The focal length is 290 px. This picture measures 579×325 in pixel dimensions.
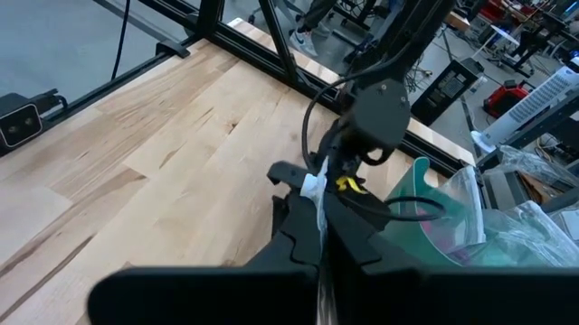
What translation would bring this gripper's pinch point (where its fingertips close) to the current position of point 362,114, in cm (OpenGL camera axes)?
(7.1, 6.8, -21.0)

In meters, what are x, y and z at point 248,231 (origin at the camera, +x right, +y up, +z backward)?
(-0.054, -0.097, -0.396)

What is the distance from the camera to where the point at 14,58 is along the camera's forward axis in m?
1.34

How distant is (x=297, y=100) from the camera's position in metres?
0.66

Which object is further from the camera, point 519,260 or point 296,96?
point 296,96

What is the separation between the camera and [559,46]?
4.20 m

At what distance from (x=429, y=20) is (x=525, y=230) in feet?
1.13

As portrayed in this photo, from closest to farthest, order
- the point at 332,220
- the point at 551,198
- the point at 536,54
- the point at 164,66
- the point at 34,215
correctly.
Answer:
the point at 332,220 → the point at 34,215 → the point at 164,66 → the point at 551,198 → the point at 536,54

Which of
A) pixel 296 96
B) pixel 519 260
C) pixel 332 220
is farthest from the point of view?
pixel 296 96

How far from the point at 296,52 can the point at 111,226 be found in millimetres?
619

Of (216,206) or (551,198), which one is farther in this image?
(551,198)

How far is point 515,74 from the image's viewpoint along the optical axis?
4.24 meters

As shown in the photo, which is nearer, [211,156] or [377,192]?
[211,156]

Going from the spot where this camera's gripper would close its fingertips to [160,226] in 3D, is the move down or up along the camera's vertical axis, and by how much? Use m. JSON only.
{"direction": "down", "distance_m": 0.062}

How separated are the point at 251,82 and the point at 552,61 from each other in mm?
5510

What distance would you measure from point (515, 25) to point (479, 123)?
2.43 metres

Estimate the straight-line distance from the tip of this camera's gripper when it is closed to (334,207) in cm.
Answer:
1.8

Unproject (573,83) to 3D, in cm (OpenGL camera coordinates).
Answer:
(208.9, 55.9, -212.9)

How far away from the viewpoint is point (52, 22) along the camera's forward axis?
1591 millimetres

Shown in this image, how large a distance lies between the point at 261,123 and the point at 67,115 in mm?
298

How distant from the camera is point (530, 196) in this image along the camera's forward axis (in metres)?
1.42

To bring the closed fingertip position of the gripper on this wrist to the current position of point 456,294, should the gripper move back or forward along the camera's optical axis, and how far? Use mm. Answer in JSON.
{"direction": "back", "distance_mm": 75}

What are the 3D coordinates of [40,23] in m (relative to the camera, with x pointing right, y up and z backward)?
(-1.318, 0.724, -1.546)

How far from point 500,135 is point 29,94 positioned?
3200mm

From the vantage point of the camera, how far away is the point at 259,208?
428 millimetres

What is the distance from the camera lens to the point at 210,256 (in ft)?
1.16

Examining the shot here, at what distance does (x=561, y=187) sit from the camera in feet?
4.92
